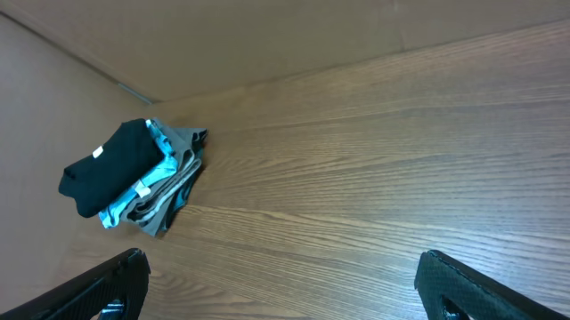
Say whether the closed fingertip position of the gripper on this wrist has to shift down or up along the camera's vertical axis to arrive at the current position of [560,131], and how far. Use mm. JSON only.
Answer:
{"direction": "up", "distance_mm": 74}

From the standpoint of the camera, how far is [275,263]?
0.52 meters

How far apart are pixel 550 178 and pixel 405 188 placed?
0.18 m

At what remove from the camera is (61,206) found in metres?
0.90

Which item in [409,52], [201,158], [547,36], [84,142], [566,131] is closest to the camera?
[566,131]

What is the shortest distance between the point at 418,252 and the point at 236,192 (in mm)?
387

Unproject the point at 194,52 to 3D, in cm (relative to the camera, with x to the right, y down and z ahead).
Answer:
(-23.3, -28.4, 76.4)

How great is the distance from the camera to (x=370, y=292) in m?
0.42

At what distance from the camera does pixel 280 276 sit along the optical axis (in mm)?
502

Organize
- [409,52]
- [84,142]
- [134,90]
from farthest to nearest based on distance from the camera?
1. [134,90]
2. [84,142]
3. [409,52]

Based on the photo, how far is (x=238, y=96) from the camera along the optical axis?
83.7 centimetres

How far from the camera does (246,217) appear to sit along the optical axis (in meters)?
0.60

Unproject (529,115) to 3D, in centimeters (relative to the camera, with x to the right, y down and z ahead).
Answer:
(37.5, -6.7, 43.4)

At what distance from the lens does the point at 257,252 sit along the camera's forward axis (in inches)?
21.56

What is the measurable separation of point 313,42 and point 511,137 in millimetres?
417

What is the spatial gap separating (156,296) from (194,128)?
0.46m

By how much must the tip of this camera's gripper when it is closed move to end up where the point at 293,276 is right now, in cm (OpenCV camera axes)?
(1.9, 16.6, 39.7)

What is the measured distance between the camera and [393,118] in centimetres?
54.8

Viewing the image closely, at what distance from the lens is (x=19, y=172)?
81.3cm

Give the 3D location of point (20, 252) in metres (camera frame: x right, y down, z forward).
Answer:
(-0.754, 0.269, 0.823)

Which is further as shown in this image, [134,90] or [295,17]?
[134,90]

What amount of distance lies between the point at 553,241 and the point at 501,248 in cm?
5.4

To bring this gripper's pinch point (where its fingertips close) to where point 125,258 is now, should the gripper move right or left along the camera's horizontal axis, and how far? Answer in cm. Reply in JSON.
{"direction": "left", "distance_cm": 4.5}

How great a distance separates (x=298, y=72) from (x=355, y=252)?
476 millimetres

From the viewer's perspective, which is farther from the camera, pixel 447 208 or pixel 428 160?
pixel 428 160

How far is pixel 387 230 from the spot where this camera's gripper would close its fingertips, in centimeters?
40.3
